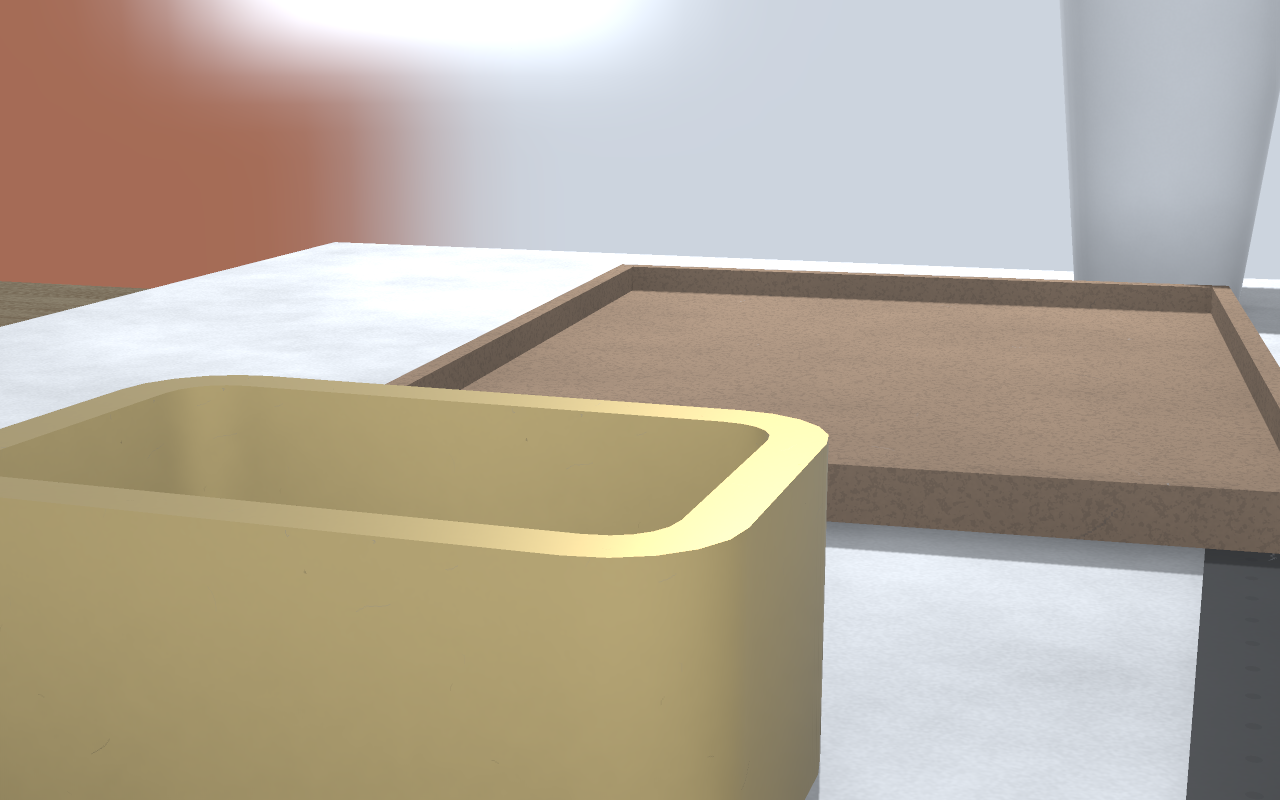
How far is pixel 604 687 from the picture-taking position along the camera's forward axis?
15.7cm

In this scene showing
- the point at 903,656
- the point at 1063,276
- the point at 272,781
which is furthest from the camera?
the point at 1063,276

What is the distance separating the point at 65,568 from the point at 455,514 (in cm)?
6.1

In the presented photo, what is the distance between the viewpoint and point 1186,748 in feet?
0.70

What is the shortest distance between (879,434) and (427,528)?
21.2cm

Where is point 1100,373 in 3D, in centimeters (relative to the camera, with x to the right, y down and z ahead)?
(11.8, -0.7, 42.8)

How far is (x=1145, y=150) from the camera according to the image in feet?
1.78

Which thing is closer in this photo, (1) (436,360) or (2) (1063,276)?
(1) (436,360)

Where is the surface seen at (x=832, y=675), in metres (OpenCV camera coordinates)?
(0.027, 0.039, 0.239)

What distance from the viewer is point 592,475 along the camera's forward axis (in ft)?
0.71

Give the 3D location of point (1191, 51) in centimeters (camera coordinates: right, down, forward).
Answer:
(17.4, -11.0, 52.8)

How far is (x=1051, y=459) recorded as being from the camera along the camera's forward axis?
0.34 m

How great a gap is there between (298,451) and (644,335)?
258 millimetres

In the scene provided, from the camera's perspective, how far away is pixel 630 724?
158mm

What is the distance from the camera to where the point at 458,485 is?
0.22 m

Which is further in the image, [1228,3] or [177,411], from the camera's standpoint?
[1228,3]

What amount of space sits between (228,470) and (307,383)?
0.02 metres

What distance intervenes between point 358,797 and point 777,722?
46mm

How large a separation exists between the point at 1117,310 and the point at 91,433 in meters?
0.39

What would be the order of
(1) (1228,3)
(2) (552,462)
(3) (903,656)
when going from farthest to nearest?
(1) (1228,3) > (3) (903,656) > (2) (552,462)

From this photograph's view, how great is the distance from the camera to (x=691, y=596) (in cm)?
15.8

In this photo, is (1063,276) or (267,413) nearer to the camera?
(267,413)

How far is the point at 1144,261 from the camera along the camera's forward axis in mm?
552
